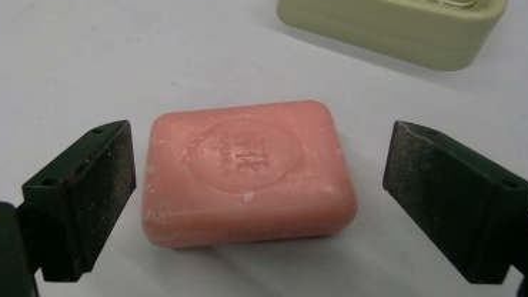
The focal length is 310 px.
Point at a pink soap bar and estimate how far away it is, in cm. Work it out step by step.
Position in the image: (247, 183)
Edge pixels: (145, 182), (345, 165)
Apparent size = √((345 − 145)² + (182 − 165)²) = 201 px
Physical size ≈ 7.6 cm
Distance from the camera = focal length × physical size / apparent size = 310 × 7.6 / 201 = 11.7 cm
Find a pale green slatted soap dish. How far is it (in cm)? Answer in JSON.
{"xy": [411, 6], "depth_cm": 16.0}
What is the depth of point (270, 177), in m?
0.114
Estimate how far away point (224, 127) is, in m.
0.129
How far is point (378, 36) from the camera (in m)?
0.178
